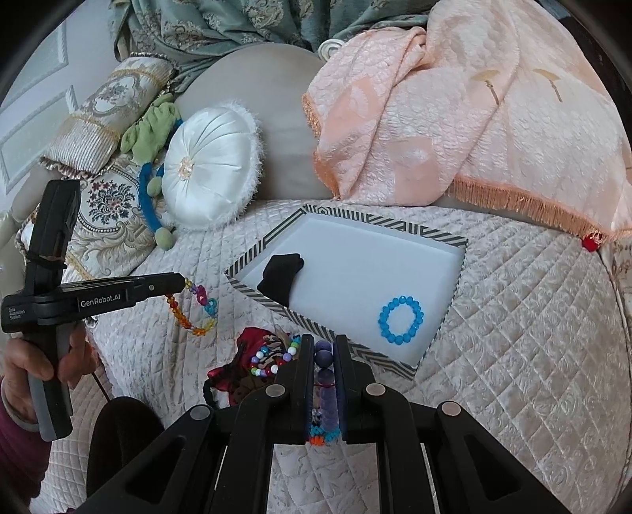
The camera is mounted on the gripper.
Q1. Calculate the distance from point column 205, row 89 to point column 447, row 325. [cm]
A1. ~92.2 cm

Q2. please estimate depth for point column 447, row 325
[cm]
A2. ~26.9 cm

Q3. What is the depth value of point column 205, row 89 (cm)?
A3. ~55.9 cm

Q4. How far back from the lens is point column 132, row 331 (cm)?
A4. ~39.9 cm

